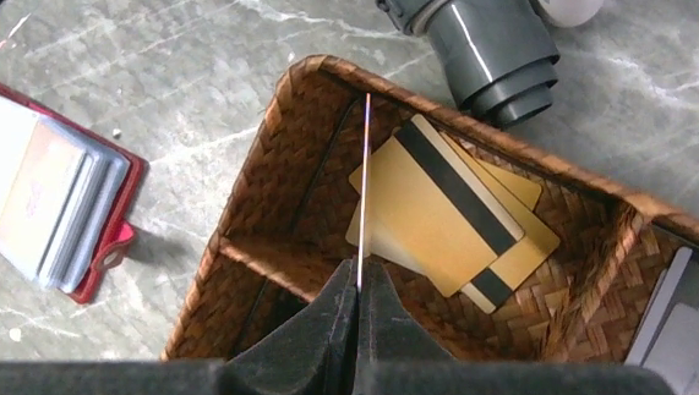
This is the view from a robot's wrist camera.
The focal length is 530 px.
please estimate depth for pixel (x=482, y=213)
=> 27.3 cm
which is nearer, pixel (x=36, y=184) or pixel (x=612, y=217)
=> pixel (x=612, y=217)
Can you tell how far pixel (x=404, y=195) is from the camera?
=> 28.6 cm
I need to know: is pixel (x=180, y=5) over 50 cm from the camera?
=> no
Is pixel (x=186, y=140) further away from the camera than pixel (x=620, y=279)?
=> yes
